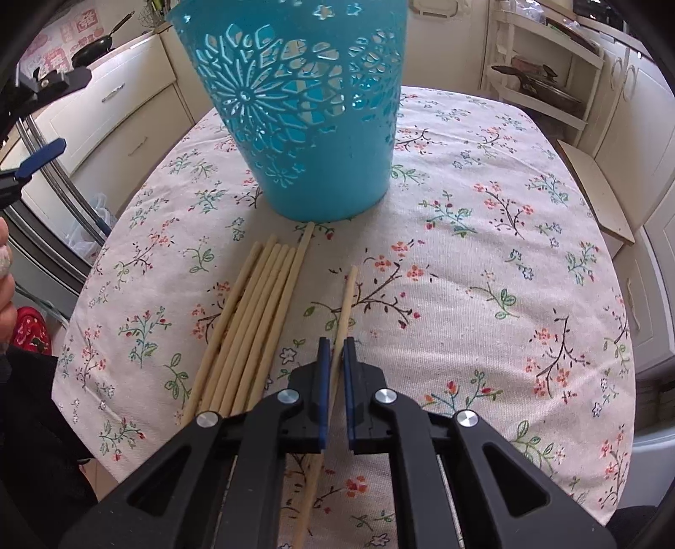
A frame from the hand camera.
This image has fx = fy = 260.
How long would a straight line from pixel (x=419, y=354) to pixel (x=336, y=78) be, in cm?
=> Around 13.3 cm.
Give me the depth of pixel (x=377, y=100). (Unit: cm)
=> Around 10.4 cm.
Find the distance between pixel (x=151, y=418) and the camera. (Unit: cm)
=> Around 11.4 cm.
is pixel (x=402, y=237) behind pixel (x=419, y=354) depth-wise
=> Yep.
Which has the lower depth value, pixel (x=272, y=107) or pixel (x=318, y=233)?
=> Pixel (x=272, y=107).
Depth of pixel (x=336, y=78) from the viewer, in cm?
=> Around 8.4 cm.
